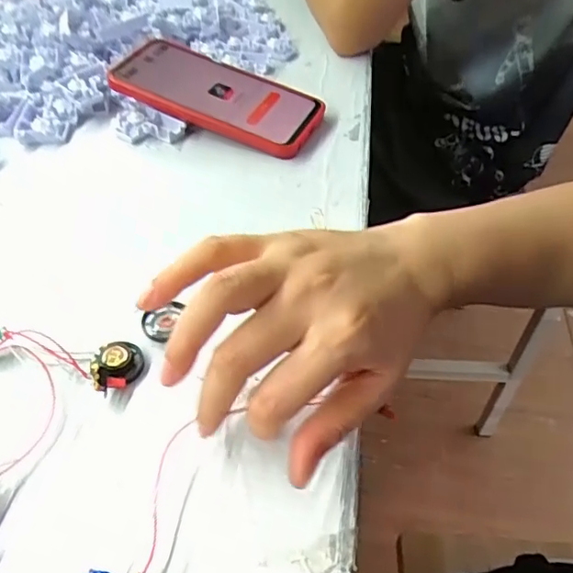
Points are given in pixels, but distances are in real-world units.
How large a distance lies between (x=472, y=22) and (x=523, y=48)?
0.067 m

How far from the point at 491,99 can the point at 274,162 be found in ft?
1.328

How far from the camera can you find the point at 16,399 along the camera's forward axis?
0.268m

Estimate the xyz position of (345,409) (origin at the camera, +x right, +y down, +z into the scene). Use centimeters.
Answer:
(2.5, 5.1, 23.3)

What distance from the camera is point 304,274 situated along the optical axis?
22.7 centimetres

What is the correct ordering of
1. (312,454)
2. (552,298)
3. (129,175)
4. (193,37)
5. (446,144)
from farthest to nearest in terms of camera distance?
(446,144) > (193,37) > (129,175) > (552,298) > (312,454)

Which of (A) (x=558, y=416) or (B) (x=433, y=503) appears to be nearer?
(B) (x=433, y=503)

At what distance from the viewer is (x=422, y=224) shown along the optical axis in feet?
0.933

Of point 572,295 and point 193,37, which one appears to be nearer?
point 572,295

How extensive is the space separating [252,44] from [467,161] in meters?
0.341

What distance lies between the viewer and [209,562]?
22.0 centimetres

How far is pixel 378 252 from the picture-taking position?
25.8 centimetres

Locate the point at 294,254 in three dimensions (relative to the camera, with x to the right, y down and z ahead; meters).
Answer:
(0.003, -0.013, 0.235)

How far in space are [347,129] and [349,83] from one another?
7.3 centimetres

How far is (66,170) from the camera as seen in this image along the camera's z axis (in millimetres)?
428

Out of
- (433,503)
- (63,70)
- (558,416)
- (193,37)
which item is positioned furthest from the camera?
(558,416)

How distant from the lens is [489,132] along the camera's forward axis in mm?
716

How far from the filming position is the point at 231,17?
578 mm

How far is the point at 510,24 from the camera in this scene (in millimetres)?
665

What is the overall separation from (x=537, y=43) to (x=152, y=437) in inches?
24.47

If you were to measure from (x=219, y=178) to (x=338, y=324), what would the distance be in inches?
8.95

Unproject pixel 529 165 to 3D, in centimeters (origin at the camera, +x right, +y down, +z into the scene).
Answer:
(32.5, -16.2, 74.5)

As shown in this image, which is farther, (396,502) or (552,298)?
(396,502)
